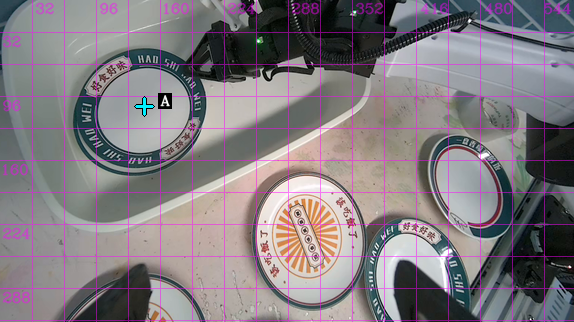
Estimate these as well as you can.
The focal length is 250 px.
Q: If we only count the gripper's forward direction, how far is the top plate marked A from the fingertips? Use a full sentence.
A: The approach-axis offset between the TCP and the top plate marked A is 0.311 m.
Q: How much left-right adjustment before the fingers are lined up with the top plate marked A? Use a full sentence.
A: Relative to the jaws, the side-to-side position of the top plate marked A is 0.196 m left.
